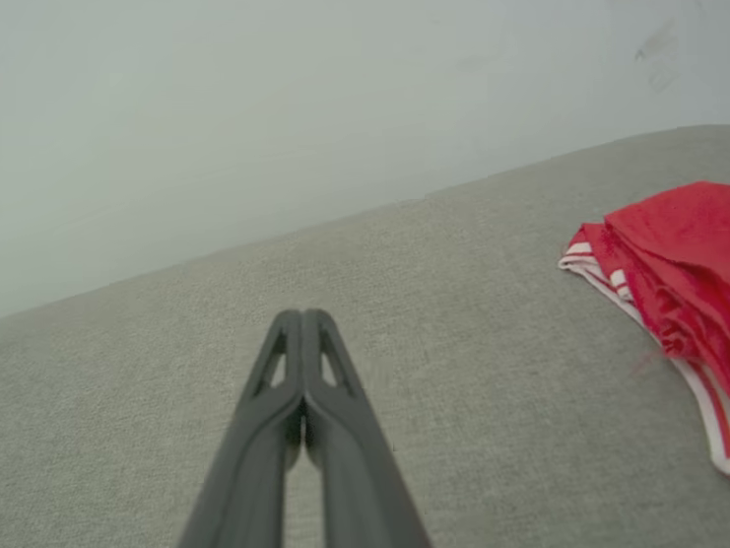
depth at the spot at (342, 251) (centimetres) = 39
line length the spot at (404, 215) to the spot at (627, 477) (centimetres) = 28
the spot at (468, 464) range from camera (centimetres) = 21
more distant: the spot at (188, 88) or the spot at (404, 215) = spot at (188, 88)
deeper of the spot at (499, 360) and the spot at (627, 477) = spot at (499, 360)
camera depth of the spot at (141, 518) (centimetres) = 21
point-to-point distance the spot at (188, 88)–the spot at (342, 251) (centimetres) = 34
